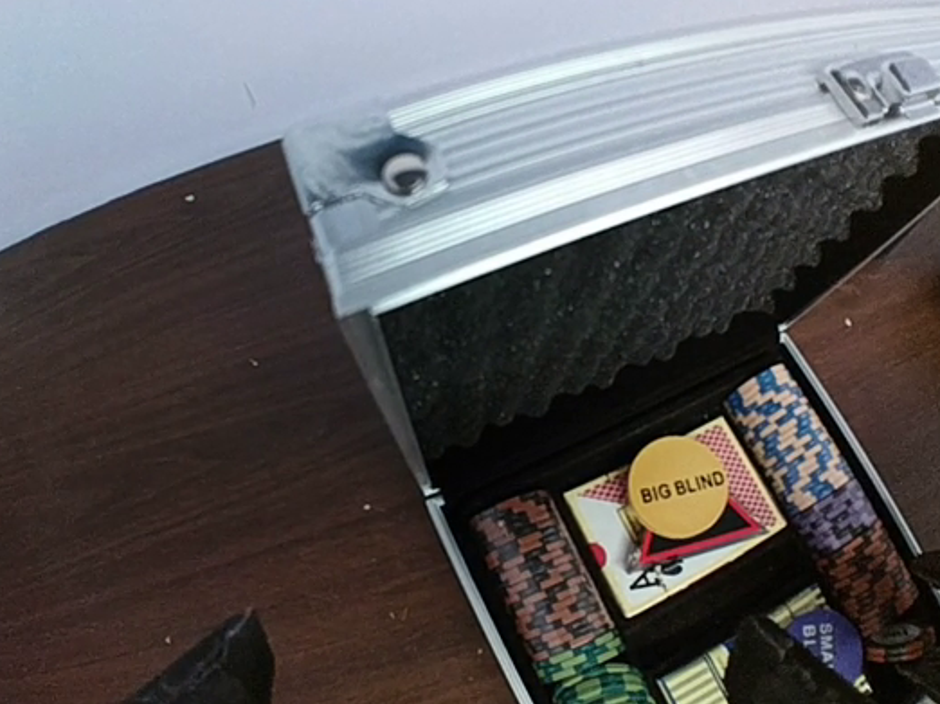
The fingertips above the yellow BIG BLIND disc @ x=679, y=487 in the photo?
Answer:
No.
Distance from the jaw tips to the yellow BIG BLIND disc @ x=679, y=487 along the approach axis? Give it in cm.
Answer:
14.6 cm more.
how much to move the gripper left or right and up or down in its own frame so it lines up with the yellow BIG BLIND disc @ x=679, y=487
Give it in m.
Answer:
Move the gripper 0.080 m right and 0.078 m down.
